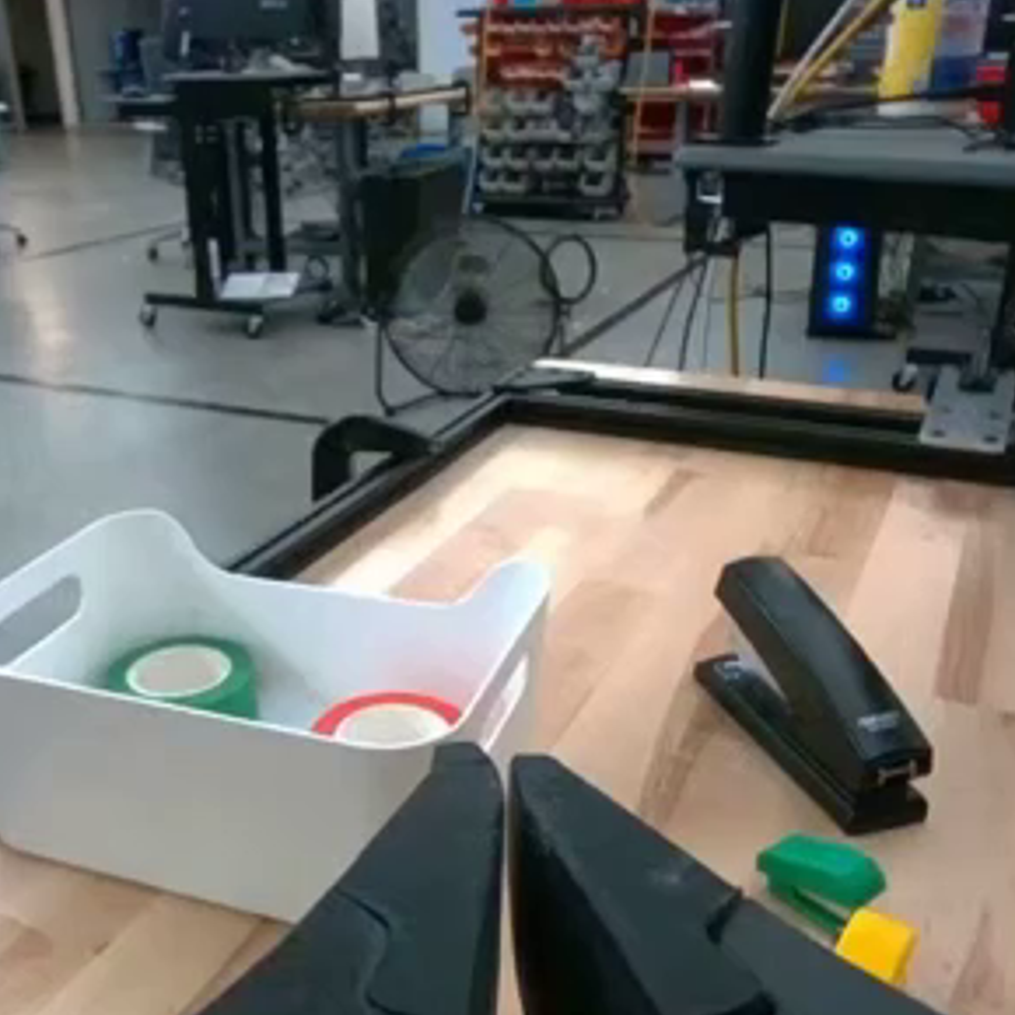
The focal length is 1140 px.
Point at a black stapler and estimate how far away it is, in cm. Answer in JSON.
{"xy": [796, 684], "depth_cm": 43.3}
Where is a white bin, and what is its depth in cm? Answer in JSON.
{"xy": [222, 806], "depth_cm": 35.1}
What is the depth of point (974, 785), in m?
0.43
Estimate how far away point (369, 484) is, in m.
0.69
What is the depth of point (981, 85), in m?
1.21
